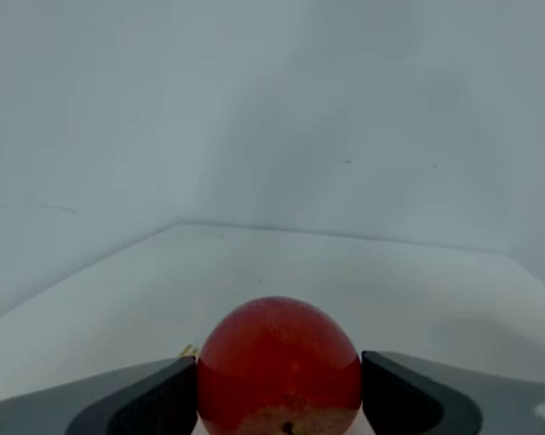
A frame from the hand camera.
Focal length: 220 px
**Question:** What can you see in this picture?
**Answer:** A shiny red apple sits between the two dark fingers of your gripper, with a plain white surface and pale walls behind it.

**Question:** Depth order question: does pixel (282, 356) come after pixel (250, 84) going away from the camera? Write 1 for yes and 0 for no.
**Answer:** 0

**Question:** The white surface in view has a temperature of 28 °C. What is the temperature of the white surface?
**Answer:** 28 °C

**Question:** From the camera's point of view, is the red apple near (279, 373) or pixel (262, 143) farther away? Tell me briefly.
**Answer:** Farther: pixel (262, 143)

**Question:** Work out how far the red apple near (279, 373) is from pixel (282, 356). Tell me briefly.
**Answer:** Around 0.5cm, point to point.

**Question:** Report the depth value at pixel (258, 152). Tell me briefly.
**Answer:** Maybe 46.9cm.

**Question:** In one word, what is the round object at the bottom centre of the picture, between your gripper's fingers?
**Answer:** Apple

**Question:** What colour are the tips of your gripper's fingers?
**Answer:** Black

